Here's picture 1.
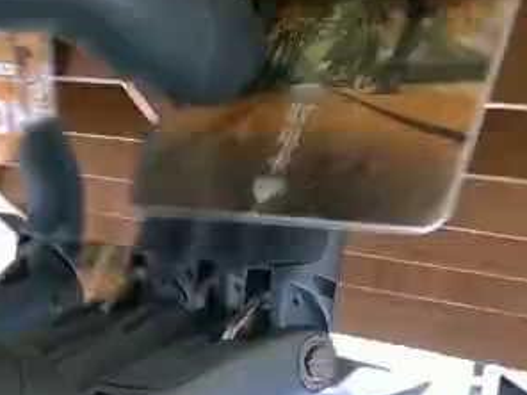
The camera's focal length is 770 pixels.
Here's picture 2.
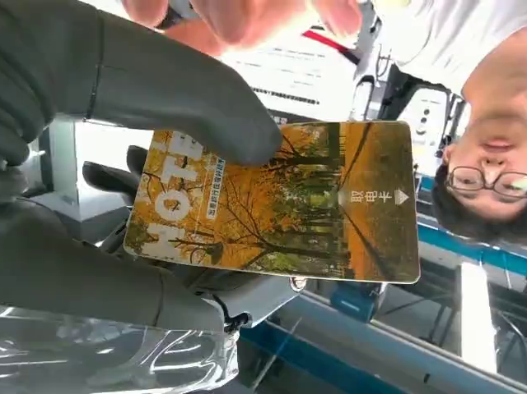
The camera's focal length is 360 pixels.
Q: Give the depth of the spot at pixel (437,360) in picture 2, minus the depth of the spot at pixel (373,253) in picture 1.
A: 187.2cm
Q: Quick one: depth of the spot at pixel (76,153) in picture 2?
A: 311.3cm
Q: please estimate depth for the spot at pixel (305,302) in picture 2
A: 244.4cm
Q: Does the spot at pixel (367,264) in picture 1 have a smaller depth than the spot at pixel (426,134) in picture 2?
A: Yes
